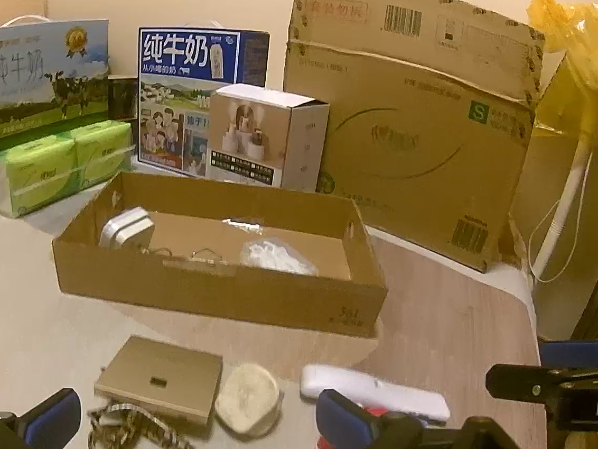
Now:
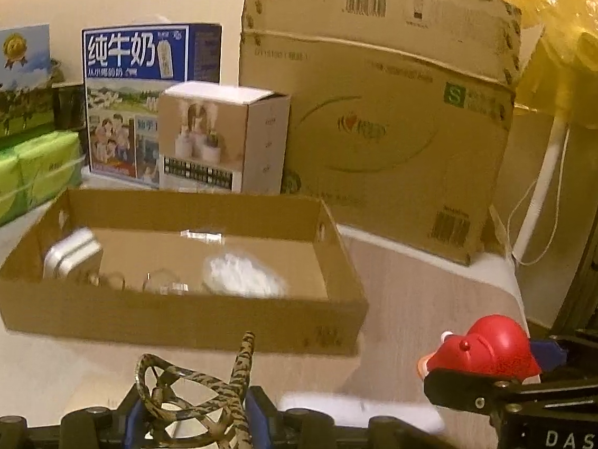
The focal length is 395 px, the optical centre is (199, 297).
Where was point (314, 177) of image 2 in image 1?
[347, 180]
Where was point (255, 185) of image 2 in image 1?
[293, 182]
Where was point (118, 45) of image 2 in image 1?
[173, 44]
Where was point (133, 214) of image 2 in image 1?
[180, 200]
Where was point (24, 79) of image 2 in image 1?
[83, 69]
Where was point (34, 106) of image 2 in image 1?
[91, 95]
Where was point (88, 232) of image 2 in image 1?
[142, 210]
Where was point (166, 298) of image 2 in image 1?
[209, 271]
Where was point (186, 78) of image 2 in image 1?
[235, 80]
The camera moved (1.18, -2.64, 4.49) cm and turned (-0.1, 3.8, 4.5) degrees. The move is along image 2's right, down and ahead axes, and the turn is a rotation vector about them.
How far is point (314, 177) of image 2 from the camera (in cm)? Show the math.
Same point in image 1: (347, 180)
Lens distortion: too large to triangulate
Estimated depth ≈ 54.6 cm
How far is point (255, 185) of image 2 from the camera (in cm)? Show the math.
Same point in image 1: (293, 182)
Lens distortion: too large to triangulate
Estimated depth ≈ 49.9 cm
